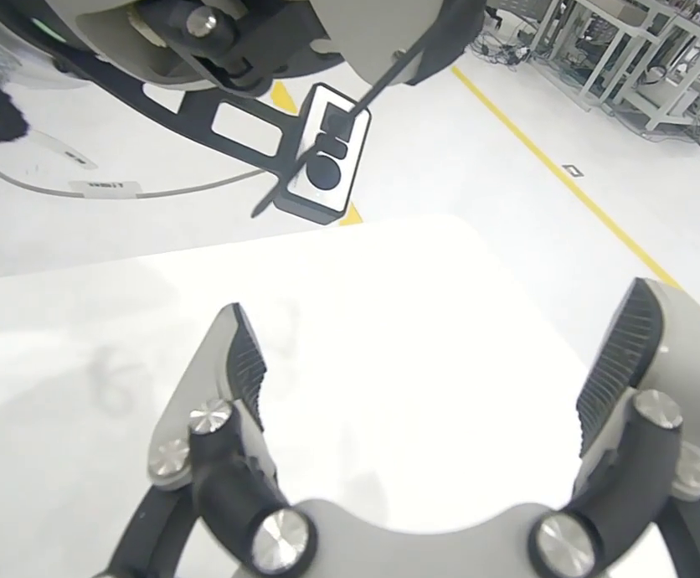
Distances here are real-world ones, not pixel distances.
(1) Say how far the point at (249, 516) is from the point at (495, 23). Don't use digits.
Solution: Four hundred sixty-six centimetres
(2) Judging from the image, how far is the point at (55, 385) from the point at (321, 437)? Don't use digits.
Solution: Nineteen centimetres
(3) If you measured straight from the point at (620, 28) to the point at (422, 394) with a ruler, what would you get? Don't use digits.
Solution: Three hundred eighty-three centimetres
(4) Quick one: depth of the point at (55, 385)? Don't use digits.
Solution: Thirty-two centimetres
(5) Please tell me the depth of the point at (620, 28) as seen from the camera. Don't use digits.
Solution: Two hundred sixty centimetres
